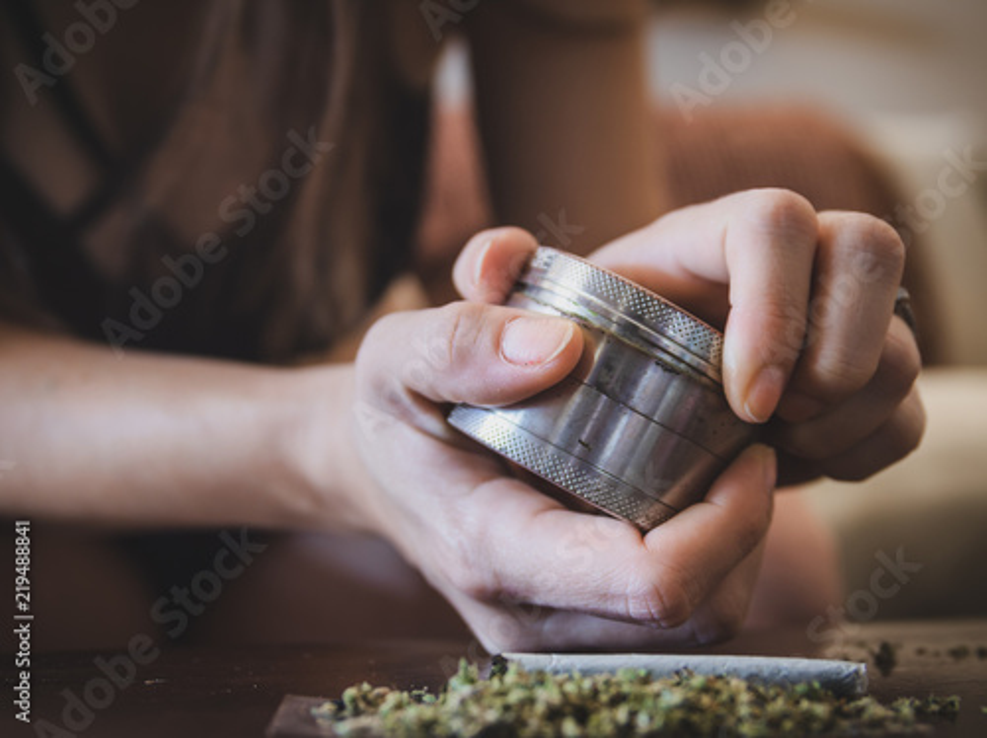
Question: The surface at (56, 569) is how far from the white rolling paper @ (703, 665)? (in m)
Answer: Just about 0.237 meters.

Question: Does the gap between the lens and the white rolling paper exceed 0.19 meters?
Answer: Yes.

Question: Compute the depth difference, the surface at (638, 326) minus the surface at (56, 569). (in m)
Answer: Approximately -0.131 meters.

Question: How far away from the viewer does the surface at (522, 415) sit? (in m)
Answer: Maybe 0.404 meters.

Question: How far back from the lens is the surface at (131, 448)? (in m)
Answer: Maybe 0.542 meters.

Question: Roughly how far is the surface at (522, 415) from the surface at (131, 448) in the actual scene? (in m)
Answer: It comes to 0.192 meters.

